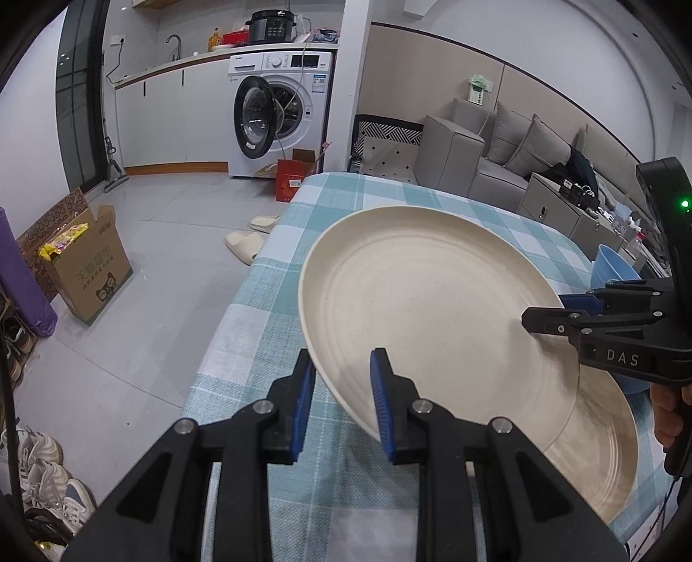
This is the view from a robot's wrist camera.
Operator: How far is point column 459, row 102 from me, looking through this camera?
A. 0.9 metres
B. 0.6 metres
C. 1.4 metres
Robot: C
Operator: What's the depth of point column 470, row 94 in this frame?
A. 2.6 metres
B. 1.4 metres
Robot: B
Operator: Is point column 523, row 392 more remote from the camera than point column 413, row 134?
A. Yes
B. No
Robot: B
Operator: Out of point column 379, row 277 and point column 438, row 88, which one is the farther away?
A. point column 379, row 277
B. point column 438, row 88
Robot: B
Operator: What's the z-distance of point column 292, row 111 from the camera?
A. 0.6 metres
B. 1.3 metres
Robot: B
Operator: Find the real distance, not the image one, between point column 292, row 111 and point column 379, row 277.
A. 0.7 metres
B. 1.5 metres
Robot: B
